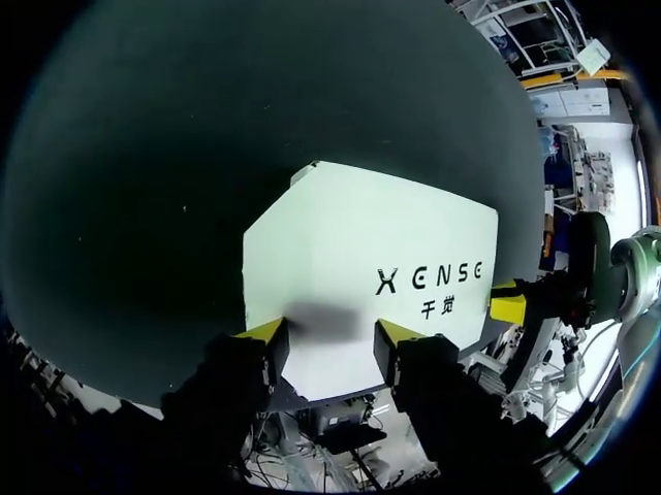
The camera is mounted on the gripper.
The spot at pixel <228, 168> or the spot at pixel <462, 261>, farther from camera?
The spot at pixel <462, 261> sits farther back.
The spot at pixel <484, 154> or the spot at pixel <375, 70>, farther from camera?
The spot at pixel <484, 154> sits farther back.
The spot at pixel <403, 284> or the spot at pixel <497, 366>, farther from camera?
The spot at pixel <497, 366> sits farther back.
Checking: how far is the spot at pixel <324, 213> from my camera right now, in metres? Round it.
The spot at pixel <324, 213> sits about 0.11 metres away.
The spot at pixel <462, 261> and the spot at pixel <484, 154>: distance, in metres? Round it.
My estimate is 0.18 metres.
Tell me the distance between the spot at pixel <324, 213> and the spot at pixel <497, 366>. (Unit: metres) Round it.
Just about 1.53 metres.
